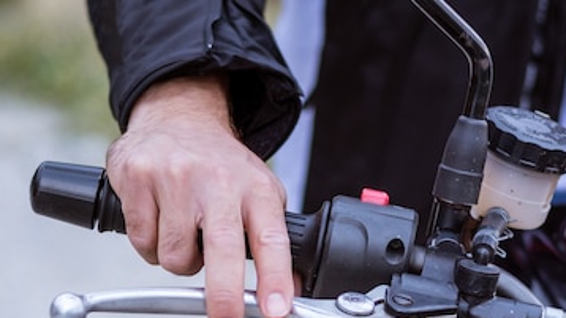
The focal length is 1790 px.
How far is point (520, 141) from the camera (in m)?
0.81
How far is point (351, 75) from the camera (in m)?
1.15
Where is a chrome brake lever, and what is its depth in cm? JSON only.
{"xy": [304, 315], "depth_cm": 78.7}
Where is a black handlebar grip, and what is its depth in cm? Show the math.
Position in the image: (108, 212)
Edges: (32, 187), (320, 244)
Size in the image = sqrt((320 - 32)^2 + (244 - 187)^2) = 294 px
True size ≈ 13.9 cm
Depth = focal length * true size / size in the image = 1790 * 13.9 / 294 = 84.6 cm
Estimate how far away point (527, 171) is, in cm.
81.8
